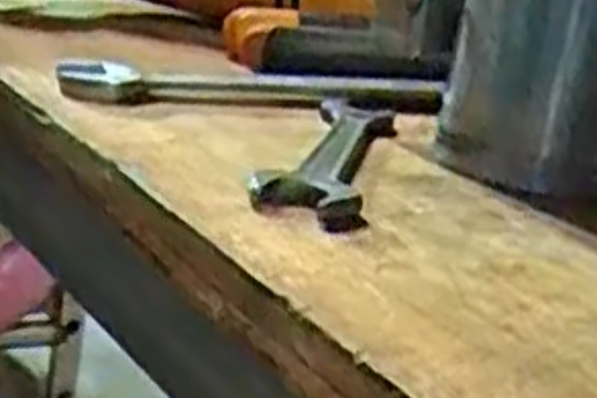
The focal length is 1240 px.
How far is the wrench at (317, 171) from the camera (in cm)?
35.6
